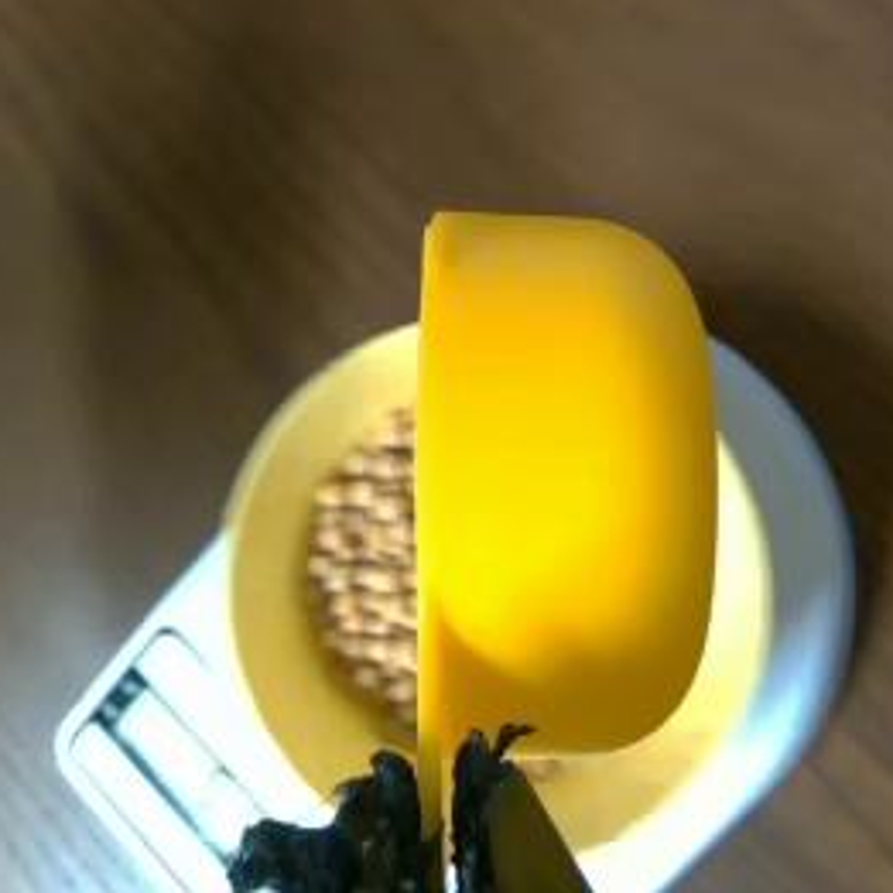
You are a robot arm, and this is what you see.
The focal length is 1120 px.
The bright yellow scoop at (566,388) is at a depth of 11.3 centimeters.
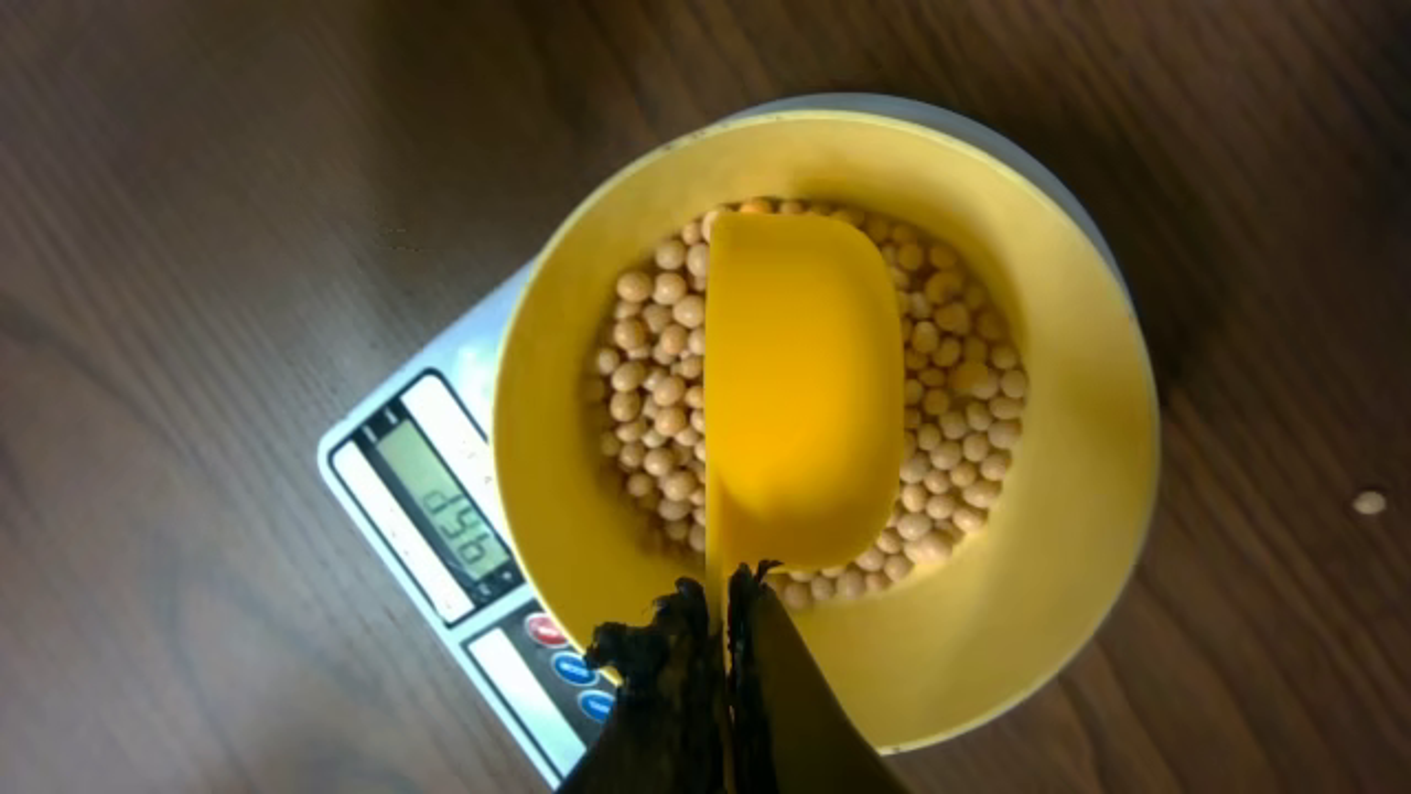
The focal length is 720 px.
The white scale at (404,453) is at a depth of 21.5 centimeters.
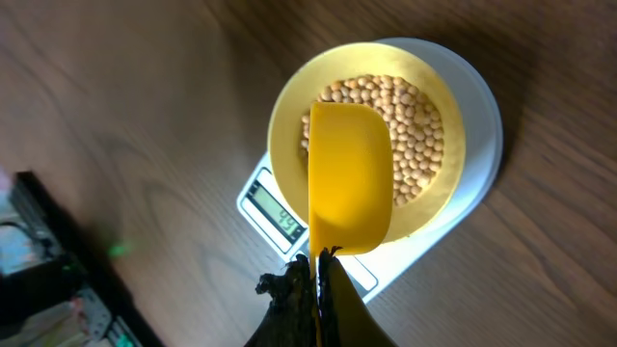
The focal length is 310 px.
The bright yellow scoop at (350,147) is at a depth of 11.1 centimeters.
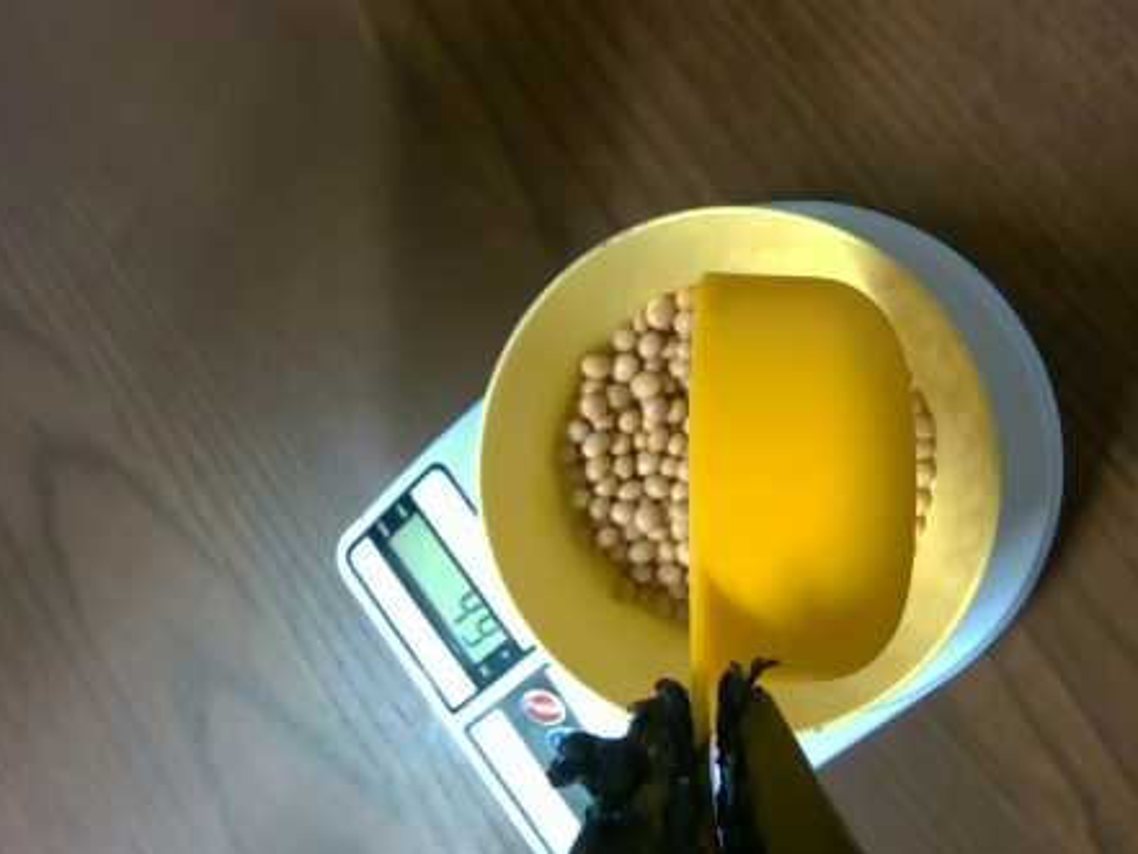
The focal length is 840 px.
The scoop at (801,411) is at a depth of 11.5 centimeters.
